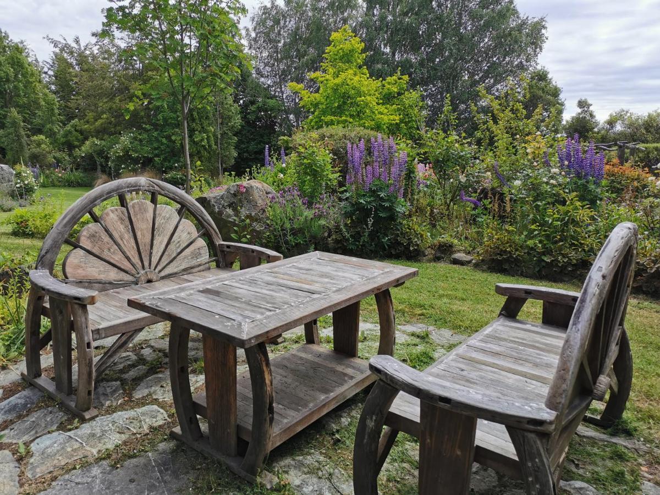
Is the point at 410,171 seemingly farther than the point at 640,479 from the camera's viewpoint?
Yes

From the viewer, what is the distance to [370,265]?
8.48ft

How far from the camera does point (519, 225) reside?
5398mm

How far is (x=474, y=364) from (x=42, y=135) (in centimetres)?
2671

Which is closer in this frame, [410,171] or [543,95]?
[410,171]

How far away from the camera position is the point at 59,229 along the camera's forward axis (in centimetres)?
252

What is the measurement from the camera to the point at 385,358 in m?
1.38

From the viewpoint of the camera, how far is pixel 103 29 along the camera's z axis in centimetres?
523

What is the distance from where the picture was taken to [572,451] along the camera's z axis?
78.1 inches

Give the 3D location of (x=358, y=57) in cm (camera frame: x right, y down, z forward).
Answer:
(95, -628, 1416)

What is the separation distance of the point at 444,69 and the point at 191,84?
773 inches

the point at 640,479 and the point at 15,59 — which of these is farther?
the point at 15,59

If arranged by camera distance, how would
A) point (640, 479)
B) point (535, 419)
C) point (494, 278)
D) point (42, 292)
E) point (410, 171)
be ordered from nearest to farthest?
1. point (535, 419)
2. point (640, 479)
3. point (42, 292)
4. point (494, 278)
5. point (410, 171)

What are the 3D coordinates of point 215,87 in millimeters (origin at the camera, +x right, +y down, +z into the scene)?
(-1573, -2202, 5902)

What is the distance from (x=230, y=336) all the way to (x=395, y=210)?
4.28 meters

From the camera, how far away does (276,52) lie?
25.3 meters

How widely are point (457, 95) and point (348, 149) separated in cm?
1847

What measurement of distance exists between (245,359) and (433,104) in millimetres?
22735

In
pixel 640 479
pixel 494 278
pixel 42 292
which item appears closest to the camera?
pixel 640 479

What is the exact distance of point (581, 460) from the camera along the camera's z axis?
1920 mm

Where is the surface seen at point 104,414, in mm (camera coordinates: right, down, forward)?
(-1195, 883, 2266)

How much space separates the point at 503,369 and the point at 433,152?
520cm

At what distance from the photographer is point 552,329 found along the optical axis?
2.08 meters
